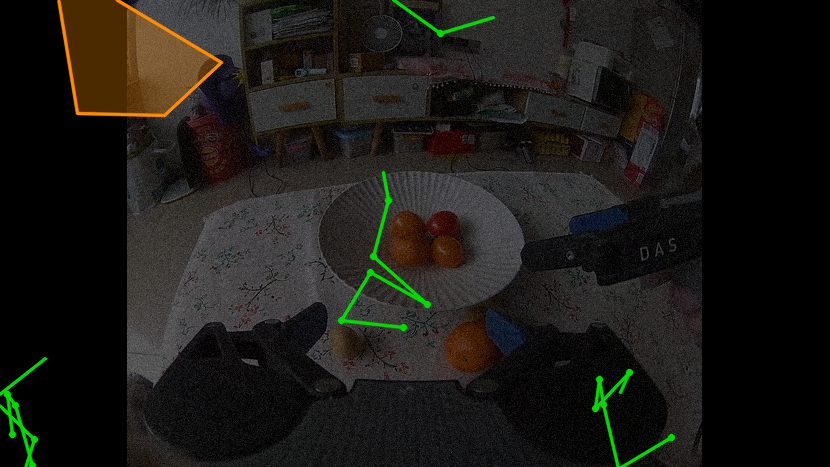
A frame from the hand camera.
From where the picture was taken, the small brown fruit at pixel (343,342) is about 7.7 inches away.
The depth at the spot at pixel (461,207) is 12.6 inches.
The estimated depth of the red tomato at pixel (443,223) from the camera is 10.9 inches.
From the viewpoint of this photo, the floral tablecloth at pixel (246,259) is 10.9 inches away.
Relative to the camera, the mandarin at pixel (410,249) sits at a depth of 9.9 inches.
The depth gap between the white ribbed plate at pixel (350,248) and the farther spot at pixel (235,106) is 24.1 inches.
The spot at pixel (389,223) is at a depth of 12.2 inches.
